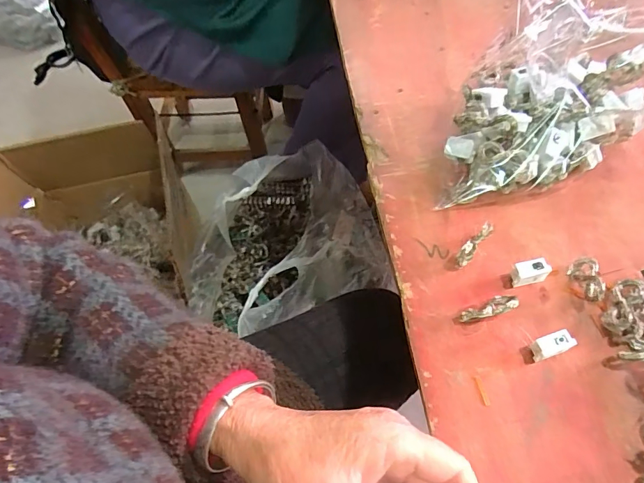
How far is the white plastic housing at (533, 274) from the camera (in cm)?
34.2
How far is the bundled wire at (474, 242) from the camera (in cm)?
35.6
